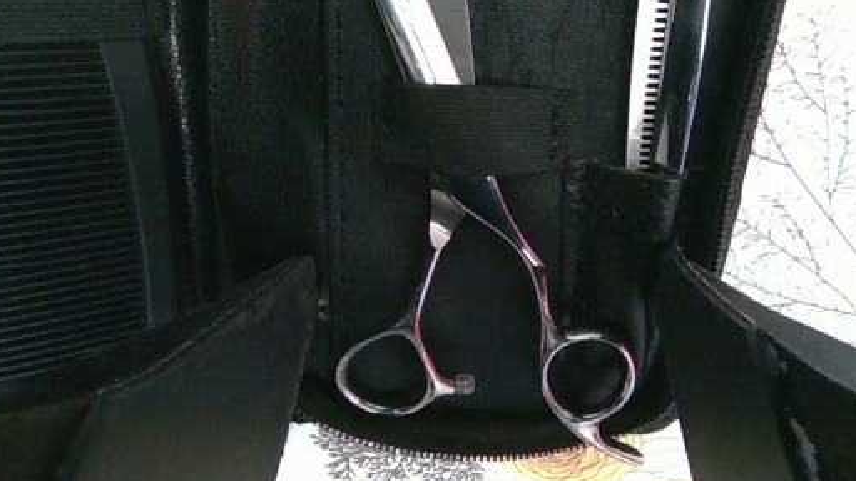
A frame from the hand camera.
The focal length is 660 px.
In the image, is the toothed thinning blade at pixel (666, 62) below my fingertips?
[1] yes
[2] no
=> 2
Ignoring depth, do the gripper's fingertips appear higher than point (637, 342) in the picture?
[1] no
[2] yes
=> 2
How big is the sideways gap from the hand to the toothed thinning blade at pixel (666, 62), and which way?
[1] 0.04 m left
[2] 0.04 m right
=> 2
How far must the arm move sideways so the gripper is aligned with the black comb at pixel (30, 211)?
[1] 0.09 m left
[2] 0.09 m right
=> 1
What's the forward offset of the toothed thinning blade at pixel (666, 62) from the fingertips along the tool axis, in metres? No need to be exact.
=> 0.02 m
